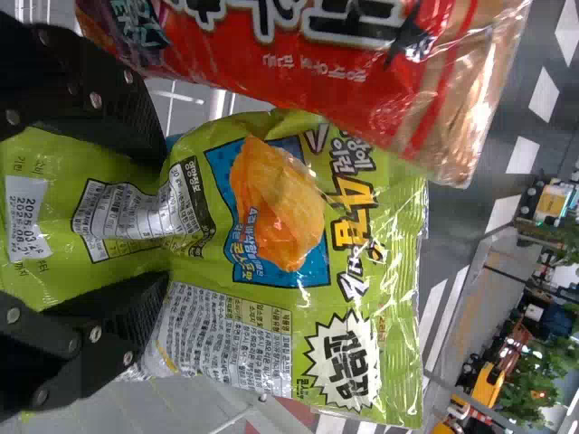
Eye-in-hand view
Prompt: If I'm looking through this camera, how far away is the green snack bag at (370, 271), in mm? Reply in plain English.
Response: Around 139 mm.

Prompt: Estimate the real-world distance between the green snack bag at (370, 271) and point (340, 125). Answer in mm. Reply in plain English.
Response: Estimated: 58 mm.

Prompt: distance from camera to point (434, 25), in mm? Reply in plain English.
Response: The depth is 101 mm.

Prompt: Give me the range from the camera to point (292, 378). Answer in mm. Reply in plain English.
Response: Close to 134 mm.

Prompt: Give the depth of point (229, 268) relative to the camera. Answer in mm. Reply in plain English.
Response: Looks like 138 mm.

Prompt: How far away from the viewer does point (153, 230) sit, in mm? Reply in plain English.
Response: It's 142 mm away.

